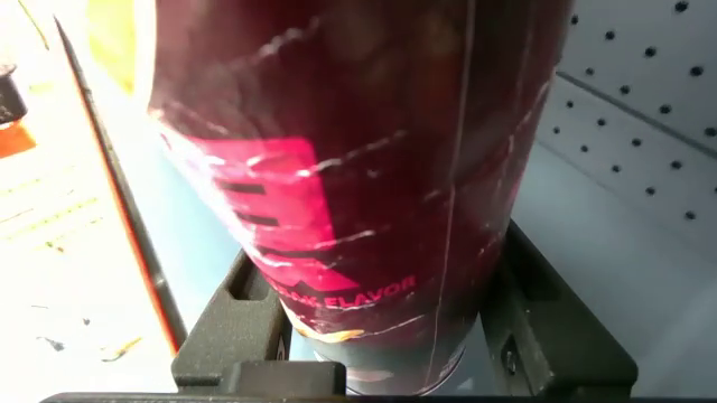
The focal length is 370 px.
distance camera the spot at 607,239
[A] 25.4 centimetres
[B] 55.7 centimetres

A

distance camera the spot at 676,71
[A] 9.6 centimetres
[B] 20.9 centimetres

B

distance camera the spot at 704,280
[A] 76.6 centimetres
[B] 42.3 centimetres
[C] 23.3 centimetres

C

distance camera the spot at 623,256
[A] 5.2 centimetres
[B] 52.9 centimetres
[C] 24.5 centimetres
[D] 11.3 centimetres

C

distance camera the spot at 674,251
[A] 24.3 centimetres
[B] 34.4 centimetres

A

